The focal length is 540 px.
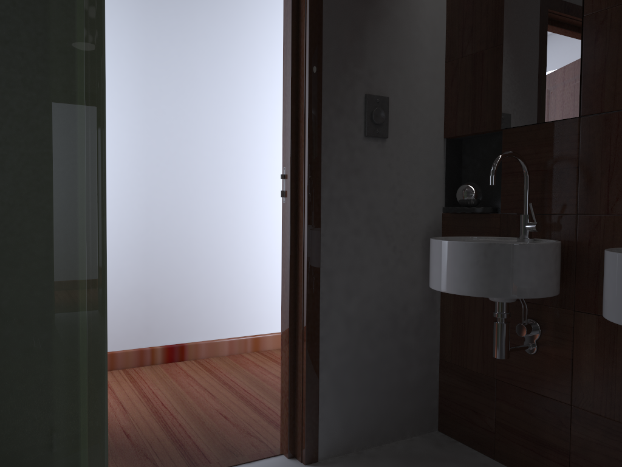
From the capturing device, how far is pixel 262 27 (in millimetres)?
3575

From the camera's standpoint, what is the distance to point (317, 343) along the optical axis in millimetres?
2034

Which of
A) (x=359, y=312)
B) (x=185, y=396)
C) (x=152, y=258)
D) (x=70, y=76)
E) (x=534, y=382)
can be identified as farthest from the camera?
(x=152, y=258)

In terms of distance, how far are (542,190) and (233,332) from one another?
7.49ft

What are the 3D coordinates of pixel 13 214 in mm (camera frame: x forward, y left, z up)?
(869, 480, 30)

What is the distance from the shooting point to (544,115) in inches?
73.4

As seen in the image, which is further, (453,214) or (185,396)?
(185,396)

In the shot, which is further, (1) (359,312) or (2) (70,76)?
(1) (359,312)

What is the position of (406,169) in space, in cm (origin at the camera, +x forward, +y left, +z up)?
(221, -39, 26)

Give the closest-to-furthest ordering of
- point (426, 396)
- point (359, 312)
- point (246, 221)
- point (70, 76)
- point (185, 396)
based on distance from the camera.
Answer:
1. point (70, 76)
2. point (359, 312)
3. point (426, 396)
4. point (185, 396)
5. point (246, 221)

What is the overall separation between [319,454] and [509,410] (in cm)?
74

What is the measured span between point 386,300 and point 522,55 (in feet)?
3.44

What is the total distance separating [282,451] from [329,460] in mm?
193

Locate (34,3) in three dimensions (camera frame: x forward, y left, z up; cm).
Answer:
(87, 45, 37)

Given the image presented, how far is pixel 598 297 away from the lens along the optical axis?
1.71 metres

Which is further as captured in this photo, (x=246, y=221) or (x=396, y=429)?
(x=246, y=221)

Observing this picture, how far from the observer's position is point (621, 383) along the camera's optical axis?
165cm

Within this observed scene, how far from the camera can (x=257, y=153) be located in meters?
3.59

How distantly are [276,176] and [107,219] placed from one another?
3.69 feet

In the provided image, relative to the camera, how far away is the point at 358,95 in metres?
2.08

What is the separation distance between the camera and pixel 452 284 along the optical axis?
1.70 m

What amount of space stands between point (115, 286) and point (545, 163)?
2432 mm

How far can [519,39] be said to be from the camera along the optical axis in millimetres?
1953
